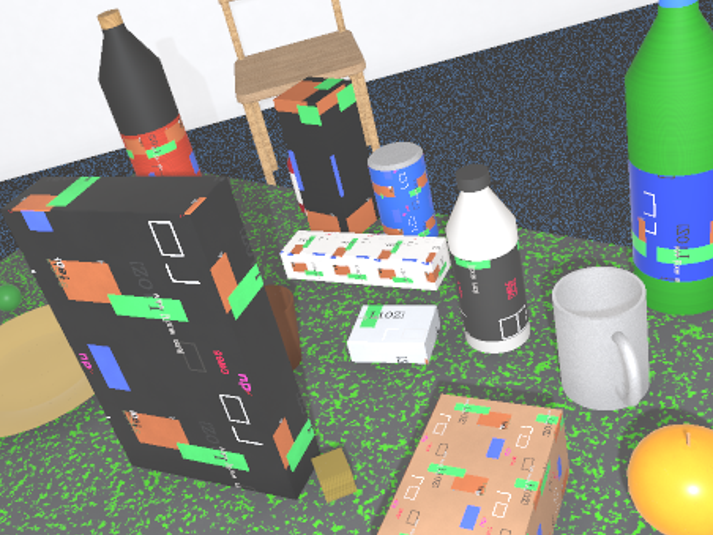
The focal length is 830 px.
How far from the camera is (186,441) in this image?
74.2 cm

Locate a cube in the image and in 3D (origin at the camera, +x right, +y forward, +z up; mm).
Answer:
(333, 475), at (-20, 706, -177)

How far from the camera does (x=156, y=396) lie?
2.359ft

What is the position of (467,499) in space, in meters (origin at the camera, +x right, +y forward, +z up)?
(0.079, 0.600, -0.166)

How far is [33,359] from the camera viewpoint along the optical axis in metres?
1.00

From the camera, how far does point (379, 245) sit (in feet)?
3.19

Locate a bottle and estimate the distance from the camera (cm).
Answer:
(486, 265), 77.6 cm

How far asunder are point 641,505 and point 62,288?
47.9cm

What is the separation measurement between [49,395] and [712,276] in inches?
27.90

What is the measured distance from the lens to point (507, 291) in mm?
795

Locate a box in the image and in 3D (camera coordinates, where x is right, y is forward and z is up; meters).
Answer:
[368,259], at (0.013, 0.957, 0.009)

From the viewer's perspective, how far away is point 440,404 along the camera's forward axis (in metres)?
0.69

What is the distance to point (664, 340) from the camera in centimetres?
79.9

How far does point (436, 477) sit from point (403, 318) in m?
0.27

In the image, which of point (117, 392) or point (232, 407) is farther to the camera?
point (117, 392)

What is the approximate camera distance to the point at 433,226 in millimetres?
1011

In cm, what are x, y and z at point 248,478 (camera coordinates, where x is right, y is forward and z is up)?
(-9.7, 73.9, -18.9)

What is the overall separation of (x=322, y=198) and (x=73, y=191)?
45.0 cm
